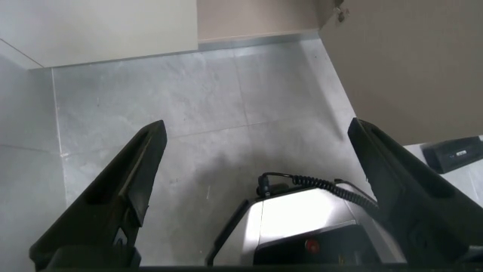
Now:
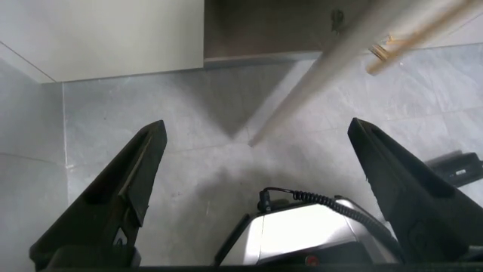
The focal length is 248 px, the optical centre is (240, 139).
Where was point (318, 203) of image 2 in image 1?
[317, 187]
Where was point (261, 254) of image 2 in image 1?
[261, 238]
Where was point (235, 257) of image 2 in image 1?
[234, 242]
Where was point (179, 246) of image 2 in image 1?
[180, 232]
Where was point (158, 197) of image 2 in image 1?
[156, 184]
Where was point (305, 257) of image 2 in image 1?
[305, 241]
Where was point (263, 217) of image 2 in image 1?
[262, 203]
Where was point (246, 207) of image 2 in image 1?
[245, 191]
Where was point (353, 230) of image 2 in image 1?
[353, 212]
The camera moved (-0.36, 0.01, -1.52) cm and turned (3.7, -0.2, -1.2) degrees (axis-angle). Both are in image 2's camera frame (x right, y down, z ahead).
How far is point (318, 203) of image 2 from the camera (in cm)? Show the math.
In image 1: (317, 187)
Lens distortion: small
Without the rotation = (317, 187) rotated by (-3.7, 0.2, 1.2) degrees = (318, 206)
Shift in y = 206 - 203 = 3 px, too small to triangulate
Depth: about 55.1 cm
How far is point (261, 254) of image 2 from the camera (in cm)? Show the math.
In image 1: (261, 238)
Lens distortion: small
Without the rotation = (261, 238) rotated by (-3.7, 0.2, 1.2) degrees = (260, 258)
Shift in y = 258 - 254 = 4 px, too small to triangulate
Depth: about 51.8 cm
